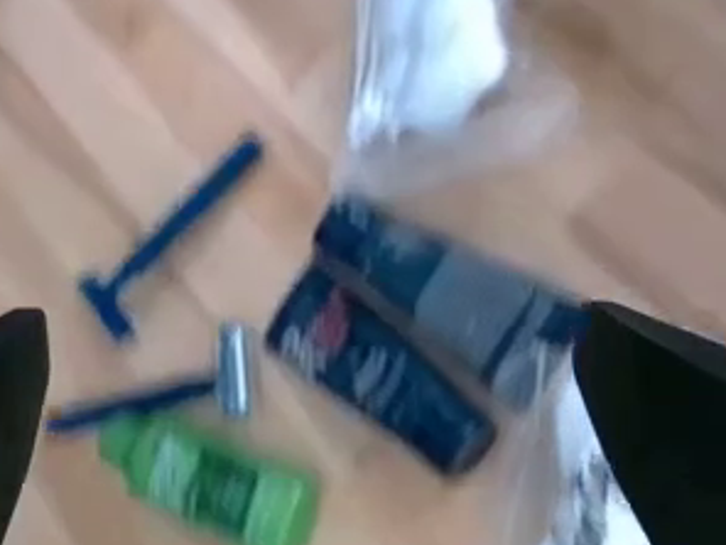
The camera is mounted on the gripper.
(1) What's the minimum gripper opening that fits around the green bottle at (x=239, y=492) (cm)? Just the number.
Solution: 3.3
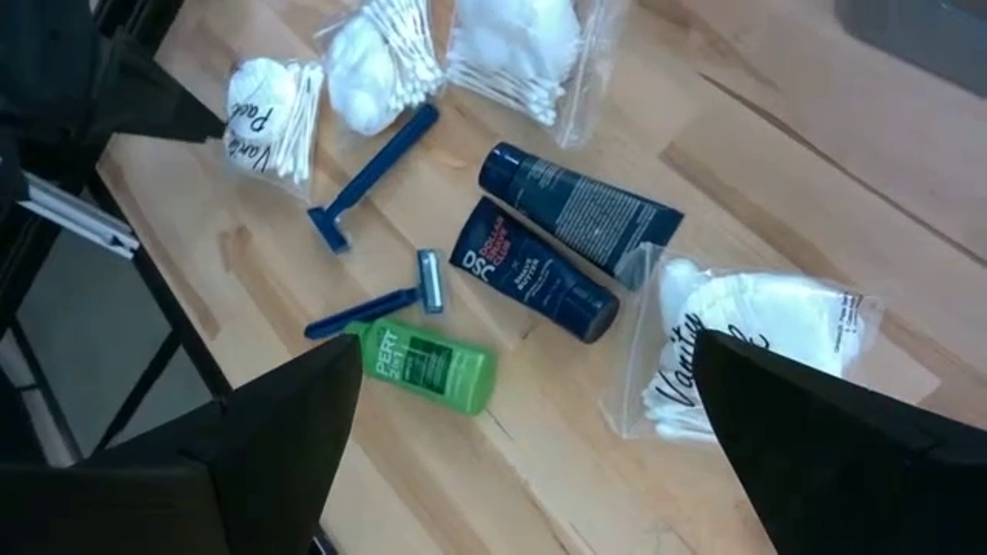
(2) What's the minimum gripper opening that fits around the small dark tube at (x=501, y=253) (cm)? Just the number.
Solution: 3.3
